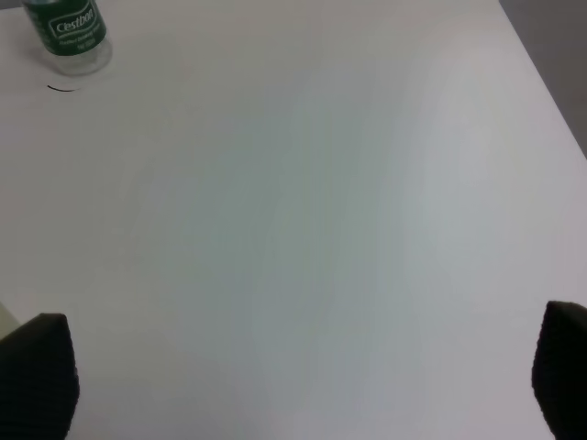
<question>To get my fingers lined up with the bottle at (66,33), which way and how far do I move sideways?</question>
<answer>left: 175 mm</answer>
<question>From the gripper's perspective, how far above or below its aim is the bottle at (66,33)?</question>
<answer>up: 37 mm</answer>
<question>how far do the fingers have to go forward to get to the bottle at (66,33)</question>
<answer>around 384 mm</answer>
